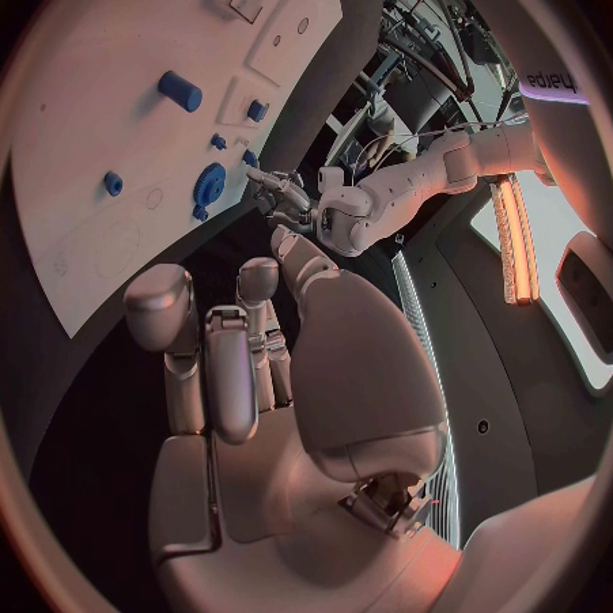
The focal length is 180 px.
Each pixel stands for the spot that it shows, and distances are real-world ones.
What is the direct line distance between the spot at column 457, row 231 and the spot at column 465, row 339?
4.1 ft
What's the camera's distance to the spot at column 186, row 131?
0.4 ft
Checking: how far is the spot at column 457, row 231 from my camera right now?
5.8 ft
